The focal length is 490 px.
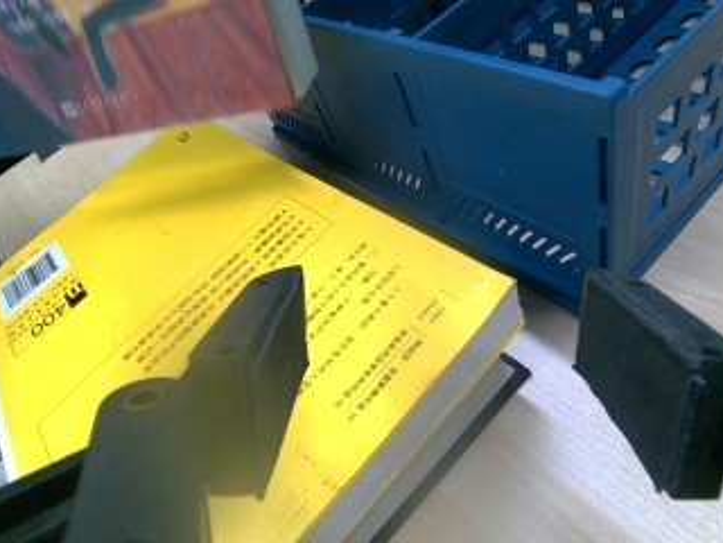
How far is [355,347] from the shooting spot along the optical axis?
146 mm

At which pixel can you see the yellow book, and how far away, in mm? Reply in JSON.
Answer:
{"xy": [204, 295], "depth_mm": 191}

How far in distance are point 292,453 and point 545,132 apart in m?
0.113

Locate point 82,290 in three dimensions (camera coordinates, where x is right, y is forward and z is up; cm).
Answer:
(-12.0, 22.1, -0.8)

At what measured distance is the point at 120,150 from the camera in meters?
0.422

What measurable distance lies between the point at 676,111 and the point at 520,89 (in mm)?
51

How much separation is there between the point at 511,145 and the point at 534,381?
0.276ft

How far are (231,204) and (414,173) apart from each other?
0.267 ft

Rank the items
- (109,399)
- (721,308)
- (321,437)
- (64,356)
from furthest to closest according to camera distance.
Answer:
(64,356) → (721,308) → (321,437) → (109,399)

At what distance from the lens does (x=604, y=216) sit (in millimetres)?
142

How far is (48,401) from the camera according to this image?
0.619ft

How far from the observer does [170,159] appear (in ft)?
0.845

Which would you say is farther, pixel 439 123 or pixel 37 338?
pixel 37 338

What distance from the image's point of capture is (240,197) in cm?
21.8

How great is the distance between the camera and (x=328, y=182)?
0.953 ft

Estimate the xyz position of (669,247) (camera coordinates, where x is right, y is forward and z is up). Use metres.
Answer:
(0.122, 0.184, 0.009)

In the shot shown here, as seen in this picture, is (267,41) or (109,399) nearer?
(109,399)

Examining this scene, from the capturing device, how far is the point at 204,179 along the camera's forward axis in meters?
0.236
